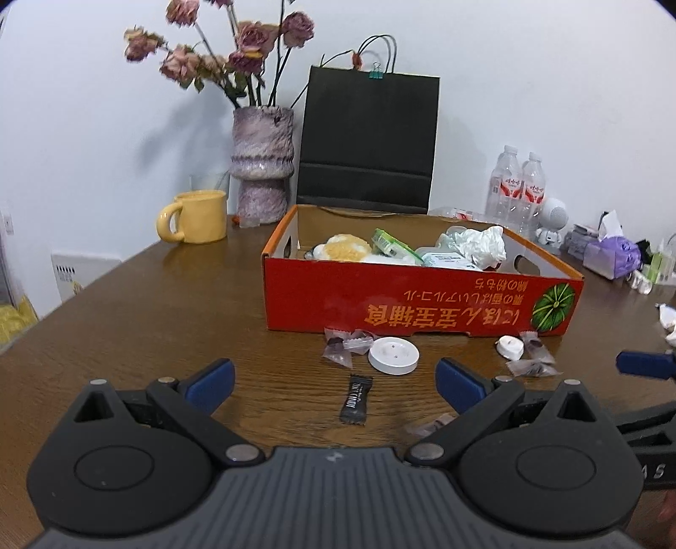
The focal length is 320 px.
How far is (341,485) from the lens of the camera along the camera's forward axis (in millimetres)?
50

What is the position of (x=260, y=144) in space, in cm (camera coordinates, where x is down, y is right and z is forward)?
(-26.8, -14.5, 55.5)

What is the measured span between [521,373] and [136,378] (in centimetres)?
31.6

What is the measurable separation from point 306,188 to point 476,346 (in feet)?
1.441

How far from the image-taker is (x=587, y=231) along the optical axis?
594 millimetres

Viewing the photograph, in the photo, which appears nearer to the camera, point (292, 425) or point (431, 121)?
point (292, 425)

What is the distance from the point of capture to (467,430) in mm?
67

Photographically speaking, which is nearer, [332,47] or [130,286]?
[130,286]

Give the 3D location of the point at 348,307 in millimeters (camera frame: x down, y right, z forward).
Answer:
(21, 10, 269)

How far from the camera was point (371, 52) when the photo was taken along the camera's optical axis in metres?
0.568

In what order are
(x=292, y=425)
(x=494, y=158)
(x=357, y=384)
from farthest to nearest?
(x=494, y=158)
(x=357, y=384)
(x=292, y=425)

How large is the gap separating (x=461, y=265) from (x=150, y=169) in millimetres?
796

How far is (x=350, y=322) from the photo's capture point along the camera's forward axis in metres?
0.276

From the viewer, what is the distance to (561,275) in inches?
11.95

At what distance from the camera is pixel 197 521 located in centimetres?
3.7

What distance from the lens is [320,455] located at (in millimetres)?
59

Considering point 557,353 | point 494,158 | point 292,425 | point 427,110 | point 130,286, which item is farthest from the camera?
point 494,158

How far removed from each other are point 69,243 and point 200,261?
0.853 m

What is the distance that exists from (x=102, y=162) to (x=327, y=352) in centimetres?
92.6

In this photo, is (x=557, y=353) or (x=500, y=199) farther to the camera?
(x=500, y=199)

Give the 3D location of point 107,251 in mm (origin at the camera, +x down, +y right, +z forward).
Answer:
(-102, -733, 816)

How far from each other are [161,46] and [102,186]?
510 mm

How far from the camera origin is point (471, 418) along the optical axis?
7.2cm
